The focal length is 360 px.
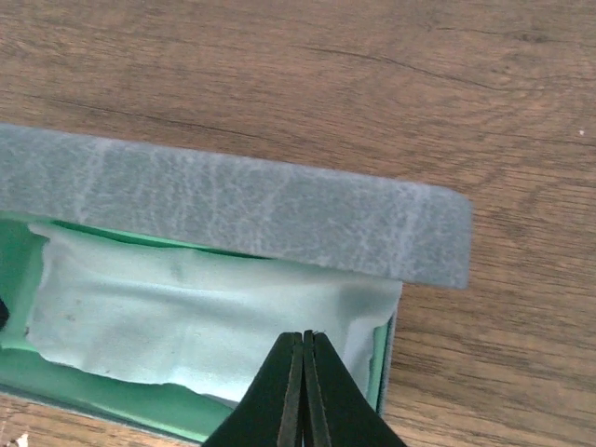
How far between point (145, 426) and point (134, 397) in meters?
0.012

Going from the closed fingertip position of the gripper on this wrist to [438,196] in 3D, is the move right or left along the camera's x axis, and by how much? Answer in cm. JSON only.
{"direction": "right", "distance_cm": 2.2}

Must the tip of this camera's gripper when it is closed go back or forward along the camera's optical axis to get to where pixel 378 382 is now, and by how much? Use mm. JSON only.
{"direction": "forward", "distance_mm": 21}

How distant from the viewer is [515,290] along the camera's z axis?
13.2 cm

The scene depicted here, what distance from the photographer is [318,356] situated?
0.078 m

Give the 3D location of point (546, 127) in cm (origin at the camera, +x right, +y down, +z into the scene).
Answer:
(9.8, -3.8, 14.1)

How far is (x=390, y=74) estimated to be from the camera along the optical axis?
152 millimetres

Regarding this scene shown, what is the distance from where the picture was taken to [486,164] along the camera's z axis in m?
0.141

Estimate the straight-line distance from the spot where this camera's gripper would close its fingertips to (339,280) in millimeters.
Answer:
33

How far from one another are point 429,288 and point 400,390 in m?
0.038

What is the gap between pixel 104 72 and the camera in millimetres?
168

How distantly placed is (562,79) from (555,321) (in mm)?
95

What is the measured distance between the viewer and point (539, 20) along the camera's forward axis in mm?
150

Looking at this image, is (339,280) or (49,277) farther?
(49,277)

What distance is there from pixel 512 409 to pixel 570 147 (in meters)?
0.100

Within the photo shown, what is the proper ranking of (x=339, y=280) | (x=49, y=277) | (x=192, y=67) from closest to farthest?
1. (x=339, y=280)
2. (x=49, y=277)
3. (x=192, y=67)

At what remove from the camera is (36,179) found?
0.066 metres

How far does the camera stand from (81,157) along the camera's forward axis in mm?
65

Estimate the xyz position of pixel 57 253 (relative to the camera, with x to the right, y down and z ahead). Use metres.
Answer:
(-0.094, 0.012, 0.141)

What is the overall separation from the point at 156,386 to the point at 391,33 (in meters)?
0.172

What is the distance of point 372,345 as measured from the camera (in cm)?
11.9

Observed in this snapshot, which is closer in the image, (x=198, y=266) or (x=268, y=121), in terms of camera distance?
(x=198, y=266)

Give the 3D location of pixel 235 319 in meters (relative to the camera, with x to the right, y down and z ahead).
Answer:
(-0.022, 0.035, 0.131)

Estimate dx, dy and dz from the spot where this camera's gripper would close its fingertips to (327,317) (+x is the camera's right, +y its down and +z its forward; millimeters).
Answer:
(9, -3, 27)

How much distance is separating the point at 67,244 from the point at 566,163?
7.66 inches

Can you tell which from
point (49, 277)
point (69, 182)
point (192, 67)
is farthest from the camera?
point (192, 67)

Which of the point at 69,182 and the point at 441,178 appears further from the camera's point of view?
the point at 441,178
